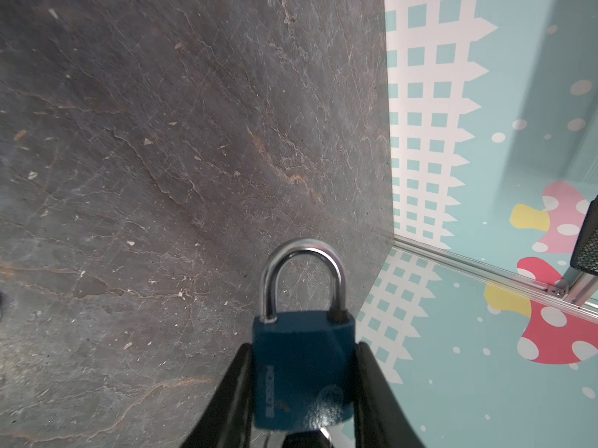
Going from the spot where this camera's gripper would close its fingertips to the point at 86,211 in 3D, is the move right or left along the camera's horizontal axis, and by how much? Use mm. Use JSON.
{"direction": "left", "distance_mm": 147}

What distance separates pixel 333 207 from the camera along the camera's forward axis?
17.43 inches

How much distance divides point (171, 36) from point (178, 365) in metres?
0.29

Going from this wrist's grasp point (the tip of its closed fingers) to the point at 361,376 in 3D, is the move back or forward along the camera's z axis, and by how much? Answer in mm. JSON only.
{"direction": "back", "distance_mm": 19}

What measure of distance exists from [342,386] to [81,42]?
8.75 inches

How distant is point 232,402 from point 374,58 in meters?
0.49

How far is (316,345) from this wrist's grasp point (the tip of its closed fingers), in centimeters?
1.6

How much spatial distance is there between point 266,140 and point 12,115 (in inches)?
7.55

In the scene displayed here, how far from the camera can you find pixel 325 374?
0.09 m

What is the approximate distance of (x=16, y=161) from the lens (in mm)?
143

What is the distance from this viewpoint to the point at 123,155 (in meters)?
0.18

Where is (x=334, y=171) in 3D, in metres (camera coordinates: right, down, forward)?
(0.060, -0.083, 0.416)

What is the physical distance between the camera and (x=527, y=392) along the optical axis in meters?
0.55

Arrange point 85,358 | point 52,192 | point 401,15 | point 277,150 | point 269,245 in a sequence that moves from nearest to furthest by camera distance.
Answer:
point 52,192 → point 85,358 → point 277,150 → point 269,245 → point 401,15

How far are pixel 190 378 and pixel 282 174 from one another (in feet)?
0.81

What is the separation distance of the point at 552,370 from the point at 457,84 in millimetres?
620

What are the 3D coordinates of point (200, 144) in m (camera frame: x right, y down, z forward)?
(-0.088, -0.067, 0.223)

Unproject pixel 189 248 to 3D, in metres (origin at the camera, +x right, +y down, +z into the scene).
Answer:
(-0.106, 0.022, 0.244)

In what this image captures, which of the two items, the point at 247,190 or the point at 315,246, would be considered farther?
the point at 247,190

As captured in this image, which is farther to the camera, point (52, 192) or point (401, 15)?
point (401, 15)

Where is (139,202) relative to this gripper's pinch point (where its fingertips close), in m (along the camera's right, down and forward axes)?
(-0.126, -0.064, 0.103)

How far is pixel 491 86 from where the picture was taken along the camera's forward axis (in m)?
0.43

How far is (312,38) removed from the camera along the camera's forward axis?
0.29m

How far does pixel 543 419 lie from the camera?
52.2cm

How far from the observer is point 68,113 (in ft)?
0.50

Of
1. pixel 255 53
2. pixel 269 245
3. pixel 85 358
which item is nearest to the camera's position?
pixel 85 358

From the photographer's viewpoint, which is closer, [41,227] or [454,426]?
[41,227]
